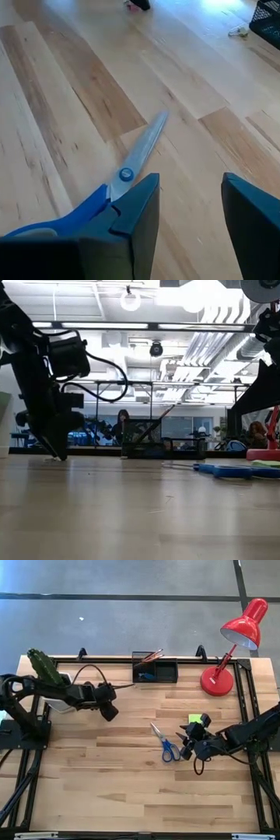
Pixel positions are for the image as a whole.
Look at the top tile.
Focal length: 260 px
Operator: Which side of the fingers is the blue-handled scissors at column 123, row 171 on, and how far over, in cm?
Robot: Estimate: 4.8 centimetres to the left.
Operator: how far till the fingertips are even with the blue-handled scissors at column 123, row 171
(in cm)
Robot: 8.2 centimetres or so.
